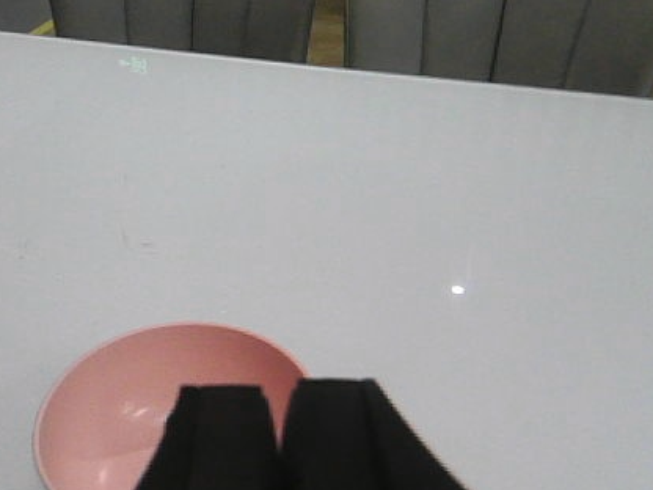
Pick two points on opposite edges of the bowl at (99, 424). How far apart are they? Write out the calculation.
Actual span ≈ 13.1 cm
Opposite edges: (39, 472), (274, 344)
Span in the image = sqrt((274 - 39)^2 + (472 - 344)^2) = 268 px
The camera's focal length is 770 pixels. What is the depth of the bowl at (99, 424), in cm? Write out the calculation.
Depth = focal length * actual span / span in the image = 770 * 13.1 / 268 = 37.6 cm
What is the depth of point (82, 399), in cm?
39.4
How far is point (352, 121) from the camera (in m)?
0.772
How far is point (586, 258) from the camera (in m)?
0.574
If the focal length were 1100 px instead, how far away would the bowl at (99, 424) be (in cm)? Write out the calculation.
Depth = focal length * actual span / span in the image = 1100 * 13.1 / 268 = 53.8 cm
